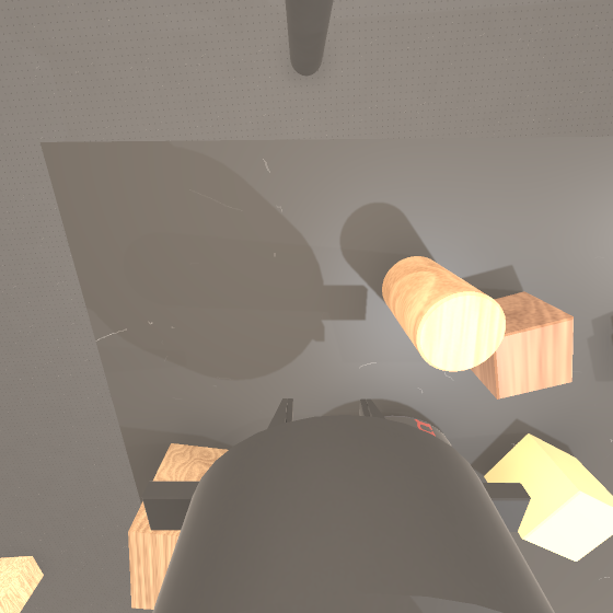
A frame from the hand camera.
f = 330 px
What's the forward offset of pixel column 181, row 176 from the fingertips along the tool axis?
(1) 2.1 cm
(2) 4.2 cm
2

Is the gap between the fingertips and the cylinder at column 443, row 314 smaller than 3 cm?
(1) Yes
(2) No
2

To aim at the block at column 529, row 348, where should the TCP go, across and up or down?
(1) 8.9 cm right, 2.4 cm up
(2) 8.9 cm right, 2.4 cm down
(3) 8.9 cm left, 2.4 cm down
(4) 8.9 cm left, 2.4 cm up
1

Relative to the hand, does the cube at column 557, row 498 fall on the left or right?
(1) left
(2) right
2

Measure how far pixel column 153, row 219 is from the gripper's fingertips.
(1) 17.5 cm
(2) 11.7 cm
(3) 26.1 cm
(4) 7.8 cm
2

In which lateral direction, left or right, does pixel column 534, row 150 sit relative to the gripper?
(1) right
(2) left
1

